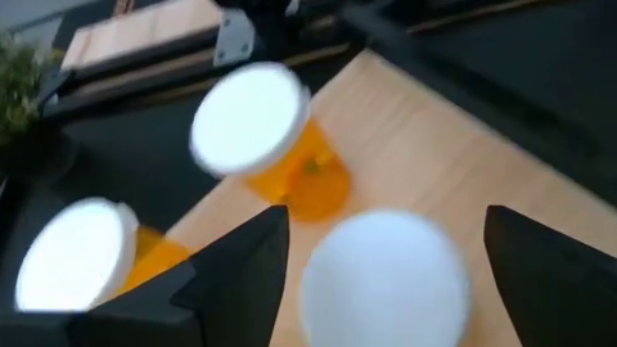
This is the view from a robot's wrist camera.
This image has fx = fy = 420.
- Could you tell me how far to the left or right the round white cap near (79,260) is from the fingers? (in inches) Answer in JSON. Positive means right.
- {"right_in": -4.2}
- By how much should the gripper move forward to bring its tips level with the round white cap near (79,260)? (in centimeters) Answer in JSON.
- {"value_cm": 2.5}
